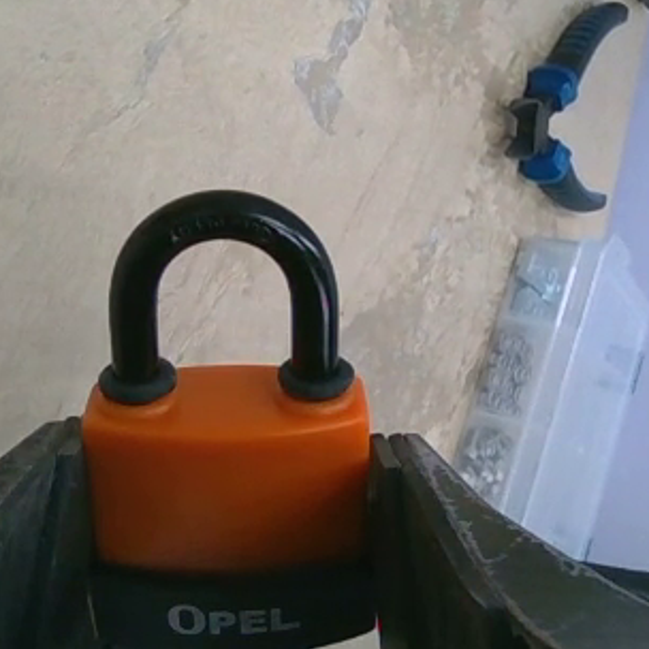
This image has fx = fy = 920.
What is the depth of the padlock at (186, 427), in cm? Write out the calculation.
True size ≈ 4.0 cm
Edge pixels: (82, 433), (367, 419)
Size in pixels = √((367 − 82)² + (433 − 419)²) = 285 px
Distance = focal length × true size ÷ size in pixels = 920 × 4.0 ÷ 285 = 12.9 cm
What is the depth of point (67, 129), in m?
0.23
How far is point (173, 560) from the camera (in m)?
0.13
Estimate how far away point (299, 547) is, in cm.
13.3
